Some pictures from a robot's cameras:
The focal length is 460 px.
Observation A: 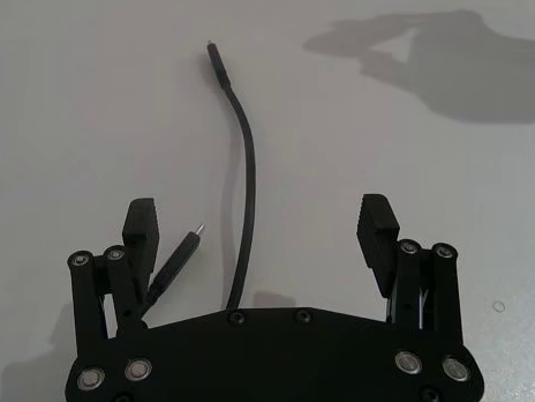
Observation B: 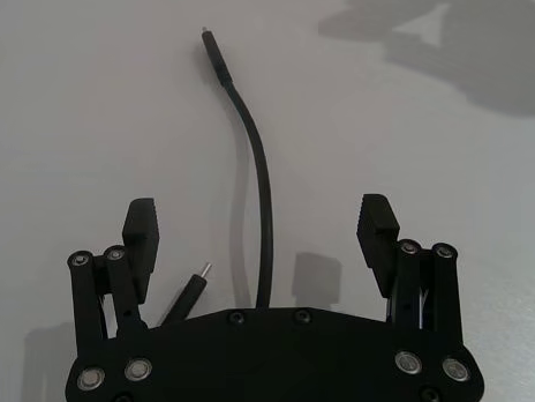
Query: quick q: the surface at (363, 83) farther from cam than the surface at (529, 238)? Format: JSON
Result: {"estimate": true}
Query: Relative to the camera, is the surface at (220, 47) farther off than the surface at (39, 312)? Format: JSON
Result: {"estimate": true}
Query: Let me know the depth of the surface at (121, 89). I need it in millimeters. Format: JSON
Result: {"estimate_mm": 267}
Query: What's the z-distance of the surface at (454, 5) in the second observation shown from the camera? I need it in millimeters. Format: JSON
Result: {"estimate_mm": 292}
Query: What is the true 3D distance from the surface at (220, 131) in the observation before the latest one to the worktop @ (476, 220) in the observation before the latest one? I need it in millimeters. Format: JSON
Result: {"estimate_mm": 163}
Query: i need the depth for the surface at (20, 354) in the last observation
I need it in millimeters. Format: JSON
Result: {"estimate_mm": 191}
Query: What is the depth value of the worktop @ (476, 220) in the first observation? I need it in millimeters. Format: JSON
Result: {"estimate_mm": 258}
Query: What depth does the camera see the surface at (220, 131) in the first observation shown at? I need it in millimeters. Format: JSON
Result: {"estimate_mm": 300}
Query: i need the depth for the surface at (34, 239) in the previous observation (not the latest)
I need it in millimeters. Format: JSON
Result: {"estimate_mm": 254}
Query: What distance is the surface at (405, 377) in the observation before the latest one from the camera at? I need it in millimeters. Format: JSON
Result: {"estimate_mm": 99}
